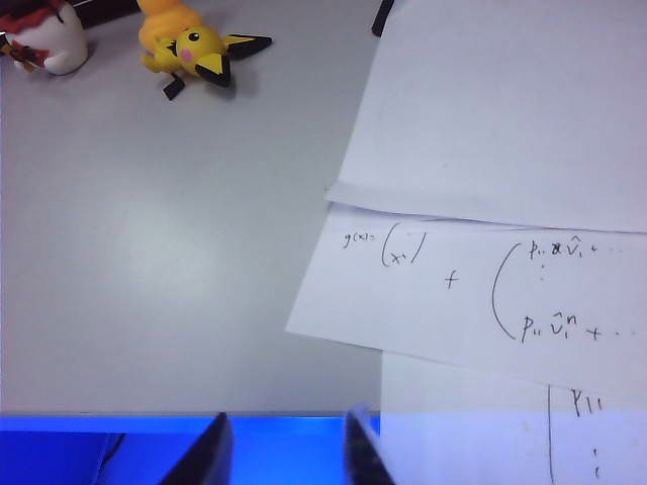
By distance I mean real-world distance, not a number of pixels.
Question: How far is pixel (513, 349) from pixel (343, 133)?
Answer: I'd say 136 millimeters.

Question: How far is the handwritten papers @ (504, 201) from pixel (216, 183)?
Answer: I'd say 142 millimeters.

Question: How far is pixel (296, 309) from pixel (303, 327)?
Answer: I'd say 9 millimeters.

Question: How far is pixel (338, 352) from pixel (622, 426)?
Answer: I'd say 90 millimeters.

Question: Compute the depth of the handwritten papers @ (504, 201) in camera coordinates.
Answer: 189 millimeters or so.

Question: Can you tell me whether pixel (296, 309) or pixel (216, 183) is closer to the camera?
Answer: That's pixel (296, 309).

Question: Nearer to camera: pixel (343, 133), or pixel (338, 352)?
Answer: I'd say pixel (338, 352).

